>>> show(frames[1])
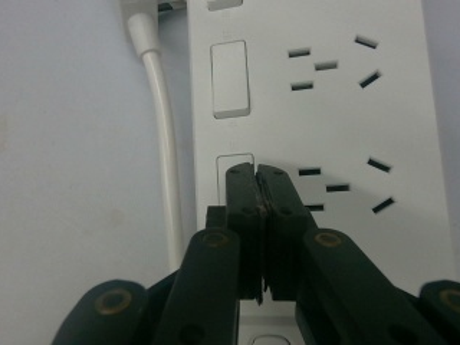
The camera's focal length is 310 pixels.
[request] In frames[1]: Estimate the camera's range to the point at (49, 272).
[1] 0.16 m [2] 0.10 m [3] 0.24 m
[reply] [1]
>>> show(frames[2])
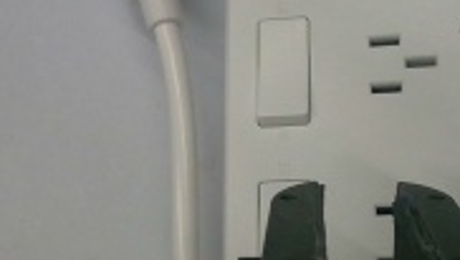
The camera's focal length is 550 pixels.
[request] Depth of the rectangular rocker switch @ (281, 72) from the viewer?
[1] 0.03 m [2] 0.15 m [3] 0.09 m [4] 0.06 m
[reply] [2]
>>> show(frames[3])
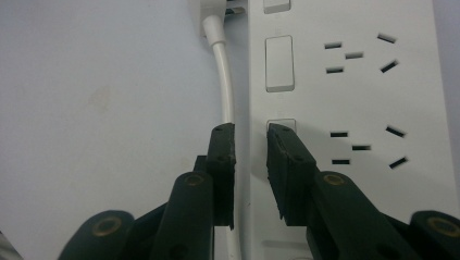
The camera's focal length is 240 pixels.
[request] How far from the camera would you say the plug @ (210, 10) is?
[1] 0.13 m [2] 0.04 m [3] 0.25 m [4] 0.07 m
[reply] [1]
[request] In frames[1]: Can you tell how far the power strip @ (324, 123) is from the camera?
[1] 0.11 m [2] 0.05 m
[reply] [1]
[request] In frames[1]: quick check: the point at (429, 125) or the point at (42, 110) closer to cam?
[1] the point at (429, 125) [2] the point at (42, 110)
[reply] [1]
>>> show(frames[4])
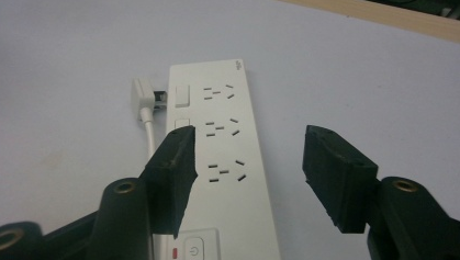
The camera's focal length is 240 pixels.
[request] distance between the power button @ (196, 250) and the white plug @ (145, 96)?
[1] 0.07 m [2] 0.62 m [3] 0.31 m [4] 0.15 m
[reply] [4]
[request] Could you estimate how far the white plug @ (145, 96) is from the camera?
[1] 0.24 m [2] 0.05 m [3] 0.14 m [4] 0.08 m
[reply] [1]
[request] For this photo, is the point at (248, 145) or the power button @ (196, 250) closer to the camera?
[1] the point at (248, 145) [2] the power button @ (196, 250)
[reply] [2]
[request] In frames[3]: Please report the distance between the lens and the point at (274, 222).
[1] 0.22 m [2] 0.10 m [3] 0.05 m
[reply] [2]
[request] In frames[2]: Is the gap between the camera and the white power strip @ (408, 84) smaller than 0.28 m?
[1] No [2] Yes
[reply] [2]
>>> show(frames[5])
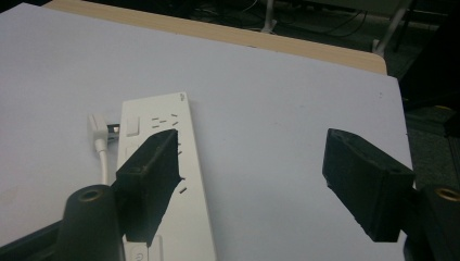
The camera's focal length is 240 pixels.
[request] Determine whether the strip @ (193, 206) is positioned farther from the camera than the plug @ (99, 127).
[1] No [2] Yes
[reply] [1]
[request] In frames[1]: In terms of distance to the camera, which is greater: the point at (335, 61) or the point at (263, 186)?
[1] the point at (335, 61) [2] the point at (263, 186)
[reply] [1]
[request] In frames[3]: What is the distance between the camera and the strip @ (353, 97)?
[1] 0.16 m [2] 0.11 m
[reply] [2]
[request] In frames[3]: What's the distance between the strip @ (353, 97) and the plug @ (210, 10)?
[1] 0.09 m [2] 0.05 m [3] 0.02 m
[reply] [1]
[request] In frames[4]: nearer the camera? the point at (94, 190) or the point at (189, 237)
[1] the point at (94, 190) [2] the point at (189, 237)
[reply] [2]
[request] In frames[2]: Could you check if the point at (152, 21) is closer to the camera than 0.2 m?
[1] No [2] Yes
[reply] [2]
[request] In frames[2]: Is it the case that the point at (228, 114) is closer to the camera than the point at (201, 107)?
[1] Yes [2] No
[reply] [1]
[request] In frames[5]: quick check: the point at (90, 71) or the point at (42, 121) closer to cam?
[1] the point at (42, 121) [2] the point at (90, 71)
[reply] [1]
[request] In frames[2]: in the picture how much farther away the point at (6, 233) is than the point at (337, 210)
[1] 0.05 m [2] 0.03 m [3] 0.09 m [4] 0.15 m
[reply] [1]
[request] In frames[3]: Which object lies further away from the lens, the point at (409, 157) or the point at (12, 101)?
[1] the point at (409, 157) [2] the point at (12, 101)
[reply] [2]
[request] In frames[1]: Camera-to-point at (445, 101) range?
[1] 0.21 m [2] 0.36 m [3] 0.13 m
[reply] [3]
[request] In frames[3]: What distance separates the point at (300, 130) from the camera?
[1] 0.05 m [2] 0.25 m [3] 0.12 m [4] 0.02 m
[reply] [3]
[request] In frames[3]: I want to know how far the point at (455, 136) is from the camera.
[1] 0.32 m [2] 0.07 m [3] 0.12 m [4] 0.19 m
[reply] [3]
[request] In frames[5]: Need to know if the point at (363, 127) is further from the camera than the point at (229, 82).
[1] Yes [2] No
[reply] [2]
